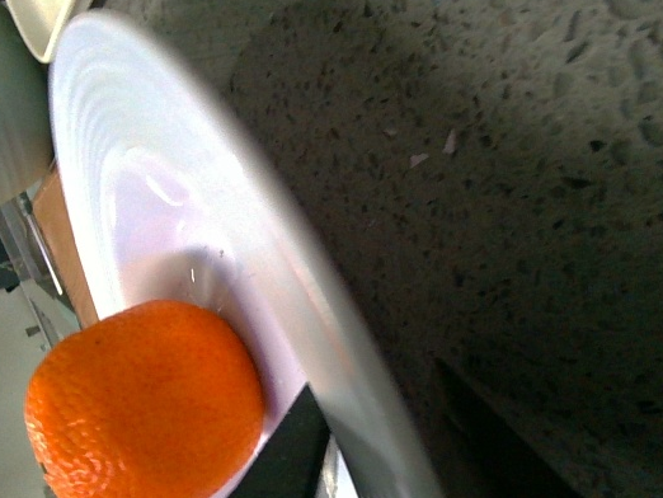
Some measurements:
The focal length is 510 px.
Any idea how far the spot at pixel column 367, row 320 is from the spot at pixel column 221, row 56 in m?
0.077

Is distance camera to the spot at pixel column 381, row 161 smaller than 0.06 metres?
no

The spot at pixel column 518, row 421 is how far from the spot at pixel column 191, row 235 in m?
0.113

